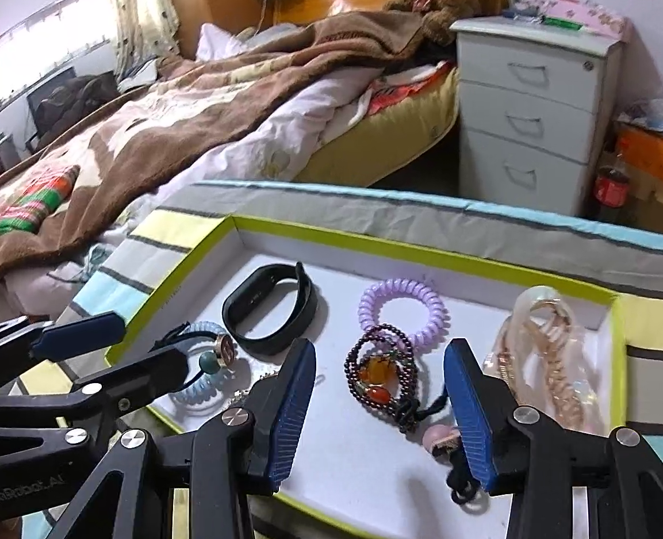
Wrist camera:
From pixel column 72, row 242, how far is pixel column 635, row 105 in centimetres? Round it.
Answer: 148cm
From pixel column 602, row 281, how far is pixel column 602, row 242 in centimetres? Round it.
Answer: 4cm
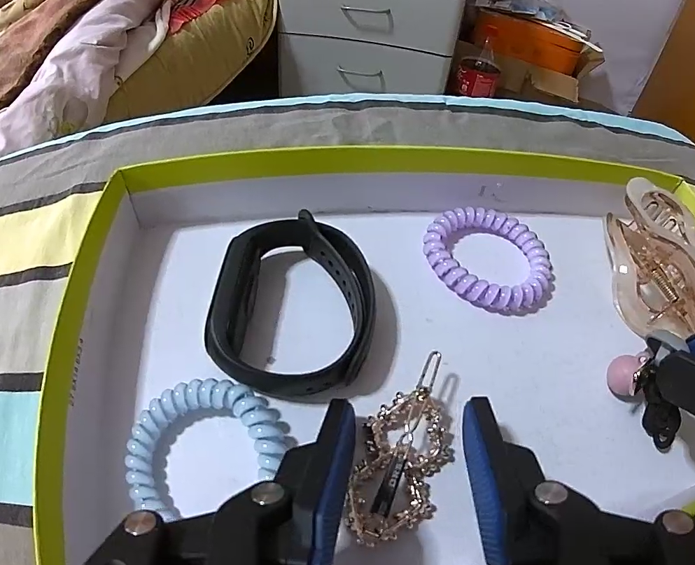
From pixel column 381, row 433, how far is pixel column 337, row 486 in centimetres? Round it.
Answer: 4cm
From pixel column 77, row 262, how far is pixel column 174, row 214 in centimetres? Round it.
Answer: 5cm
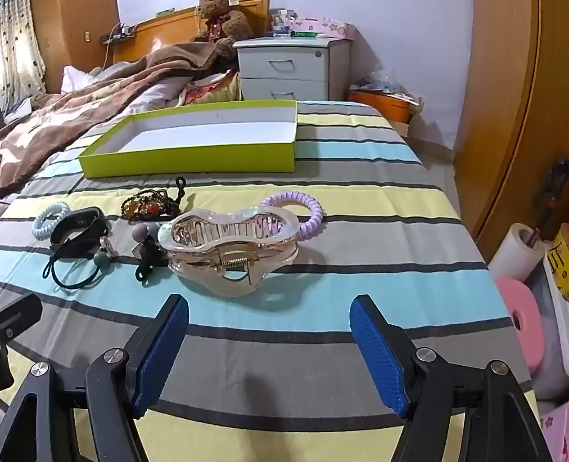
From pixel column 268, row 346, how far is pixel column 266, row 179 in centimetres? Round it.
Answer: 17cm
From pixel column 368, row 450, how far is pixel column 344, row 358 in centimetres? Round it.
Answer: 6cm
